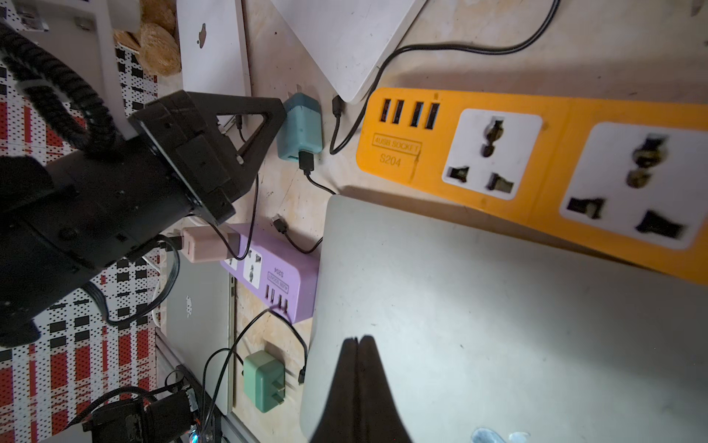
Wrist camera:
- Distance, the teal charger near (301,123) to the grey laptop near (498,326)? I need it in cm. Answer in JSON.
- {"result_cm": 19.6}
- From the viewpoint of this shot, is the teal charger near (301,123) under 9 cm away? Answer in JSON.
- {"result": false}
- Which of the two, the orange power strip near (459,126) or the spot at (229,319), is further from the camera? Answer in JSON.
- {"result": "spot at (229,319)"}
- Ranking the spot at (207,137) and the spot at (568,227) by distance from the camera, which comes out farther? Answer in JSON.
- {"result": "spot at (207,137)"}
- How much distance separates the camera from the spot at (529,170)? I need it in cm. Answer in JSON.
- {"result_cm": 10.6}
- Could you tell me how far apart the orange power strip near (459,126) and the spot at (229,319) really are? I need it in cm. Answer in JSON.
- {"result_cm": 35.7}
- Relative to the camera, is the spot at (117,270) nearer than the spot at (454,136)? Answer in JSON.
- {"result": false}
